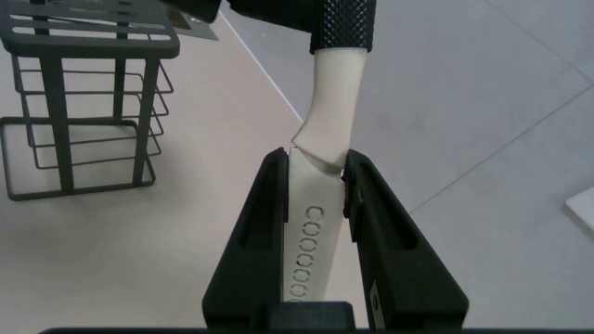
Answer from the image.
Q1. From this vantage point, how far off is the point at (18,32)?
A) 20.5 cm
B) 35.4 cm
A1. A

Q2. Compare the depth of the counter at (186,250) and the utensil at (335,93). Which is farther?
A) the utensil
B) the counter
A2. B

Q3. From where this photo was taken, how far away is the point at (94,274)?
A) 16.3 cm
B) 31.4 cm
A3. B

